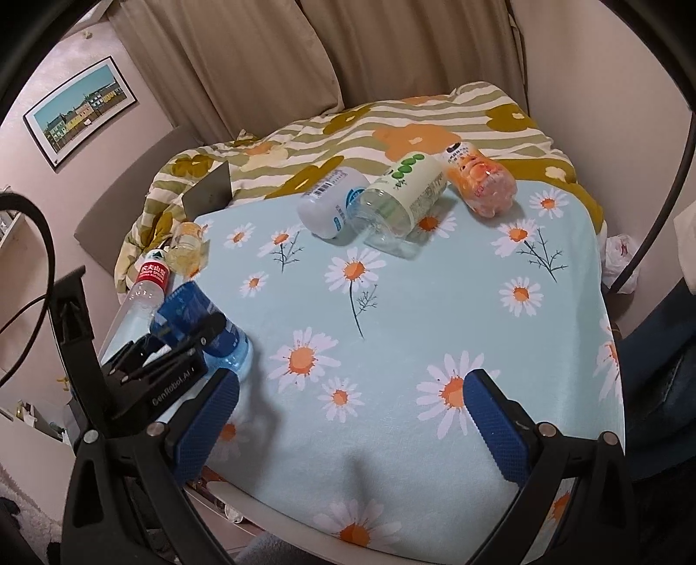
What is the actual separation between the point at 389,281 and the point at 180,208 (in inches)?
49.43

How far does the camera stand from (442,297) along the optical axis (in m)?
0.224

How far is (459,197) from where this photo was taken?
0.941ft

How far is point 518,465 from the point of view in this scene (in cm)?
5.8

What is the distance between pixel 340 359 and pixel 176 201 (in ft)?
4.295

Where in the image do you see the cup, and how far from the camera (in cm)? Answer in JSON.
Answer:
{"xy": [194, 321], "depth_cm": 19.7}

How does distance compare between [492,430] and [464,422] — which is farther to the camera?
[464,422]

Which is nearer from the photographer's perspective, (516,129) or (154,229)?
(516,129)

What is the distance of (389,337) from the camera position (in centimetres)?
21.9

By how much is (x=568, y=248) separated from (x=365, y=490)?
0.281 m

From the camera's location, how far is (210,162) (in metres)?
1.107

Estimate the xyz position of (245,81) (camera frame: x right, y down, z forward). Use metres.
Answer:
(-0.628, -1.318, 1.147)

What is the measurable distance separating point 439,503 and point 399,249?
0.234m

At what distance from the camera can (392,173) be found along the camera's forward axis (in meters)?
0.248

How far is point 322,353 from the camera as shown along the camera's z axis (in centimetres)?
23.2

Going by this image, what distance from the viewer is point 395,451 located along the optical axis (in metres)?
0.165

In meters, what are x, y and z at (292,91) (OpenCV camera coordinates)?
(-0.322, -1.171, 1.169)

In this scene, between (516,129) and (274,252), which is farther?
(516,129)
